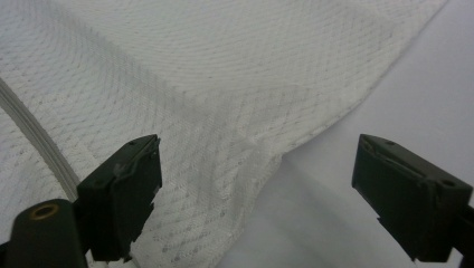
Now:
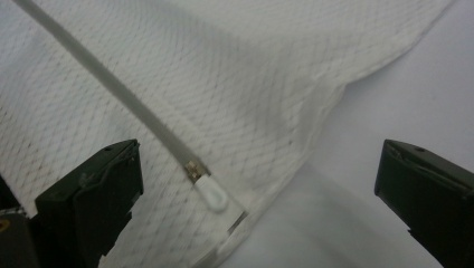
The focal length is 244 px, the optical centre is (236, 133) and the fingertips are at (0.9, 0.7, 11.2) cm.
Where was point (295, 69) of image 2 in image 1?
[233, 130]
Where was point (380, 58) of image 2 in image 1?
[325, 119]
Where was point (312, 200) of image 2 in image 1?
out of view
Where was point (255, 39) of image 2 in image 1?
[193, 90]
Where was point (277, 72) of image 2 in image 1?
[214, 131]
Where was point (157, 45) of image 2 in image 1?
[90, 83]
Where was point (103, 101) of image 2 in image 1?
[16, 149]
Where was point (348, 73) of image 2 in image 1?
[288, 138]
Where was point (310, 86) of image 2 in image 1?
[247, 150]
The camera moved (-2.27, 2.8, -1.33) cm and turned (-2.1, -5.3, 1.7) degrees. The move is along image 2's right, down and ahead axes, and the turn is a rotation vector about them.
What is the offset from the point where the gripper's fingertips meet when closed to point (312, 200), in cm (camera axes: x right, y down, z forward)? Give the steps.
Same point in image 1: out of view, so can't triangulate
Estimated depth ≈ 12.5 cm
Right of the camera = (x - centre x) × depth / focal length = (312 - 236) × 12.5 / 244 = 3.9 cm
Down from the camera = (y - centre y) × depth / focal length = (200 - 133) × 12.5 / 244 = 3.4 cm
From the fingertips = (right, down, depth) - fingertips = (3.9, 3.4, 12.5) - (0.9, 0.7, 11.2) = (3.0, 2.7, 1.3) cm
Between the fingers? no
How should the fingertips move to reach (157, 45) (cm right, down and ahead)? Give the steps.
Same point in image 1: (90, 83)
Lens distortion: small
Without the rotation = (90, 83) rotated by (2.1, 5.3, -1.7) degrees = (117, 80)
Disparity in x = 117 - 157 = -40 px
Pixels from centre = 117 - 236 = -119 px
Depth = (focal length × move right - pixels from centre × move ahead) / disparity = (244 × (-2.27) - (-119) × (-1.33)) / (-40) = (-553.88 - 158.27) / (-40) = -712.15 / (-40) = 17.8 cm
Right of the camera = (x - centre x) × depth / focal length = (157 - 236) × 17.8 / 244 = -5.8 cm
Down from the camera = (y - centre y) × depth / focal length = (45 - 133) × 17.8 / 244 = -6.4 cm
From the fingertips = (right, down, depth) - fingertips = (-5.8, -6.4, 17.8) - (0.9, 0.7, 11.2) = (-6.7, -7.1, 6.6) cm
Between the fingers? no
